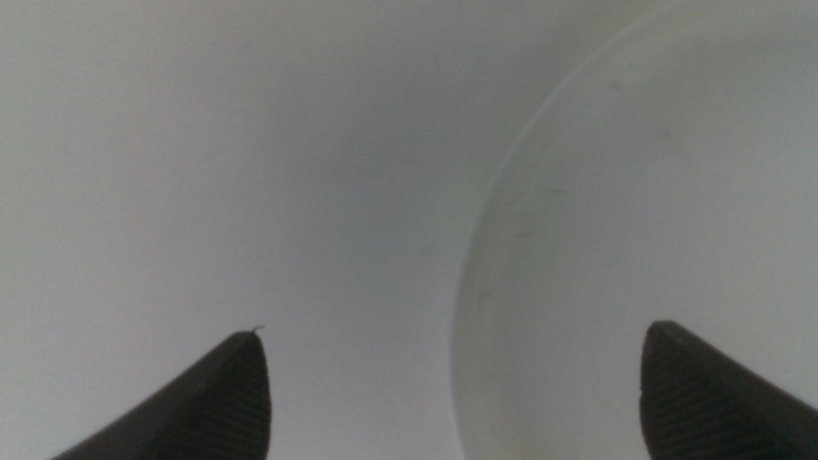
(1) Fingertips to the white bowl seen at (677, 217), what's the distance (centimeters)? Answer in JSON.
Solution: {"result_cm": 8.6}
